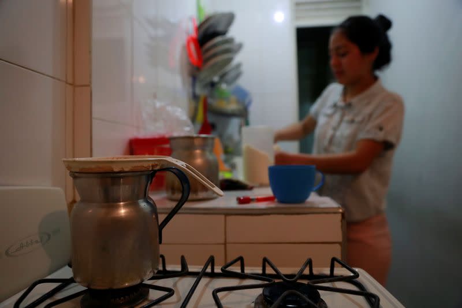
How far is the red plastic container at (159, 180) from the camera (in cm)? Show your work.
Endpoints: (150, 136), (150, 190)
Physical span ≈ 15.8 cm
Span in the image = 190 - 136 = 54 px
Focal length ≈ 300 px
Distance = focal length · physical span / span in the image = 300 · 15.8 / 54 = 87.8 cm
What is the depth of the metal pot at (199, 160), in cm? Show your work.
Endpoints: (193, 134), (193, 200)
Physical span ≈ 16.8 cm
Span in the image = 200 - 134 = 66 px
Distance = focal length · physical span / span in the image = 300 · 16.8 / 66 = 76.4 cm
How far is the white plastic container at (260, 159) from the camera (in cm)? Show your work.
Endpoints: (257, 125), (260, 186)
Physical span ≈ 22.4 cm
Span in the image = √((260 - 257)² + (186 - 125)²) = 61 px
Distance = focal length · physical span / span in the image = 300 · 22.4 / 61 = 110.2 cm
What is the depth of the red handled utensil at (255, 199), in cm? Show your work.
Endpoints: (236, 200), (275, 199)
Physical span ≈ 9.7 cm
Span in the image = √((275 - 236)² + (200 - 199)²) = 39 px
Distance = focal length · physical span / span in the image = 300 · 9.7 / 39 = 74.6 cm
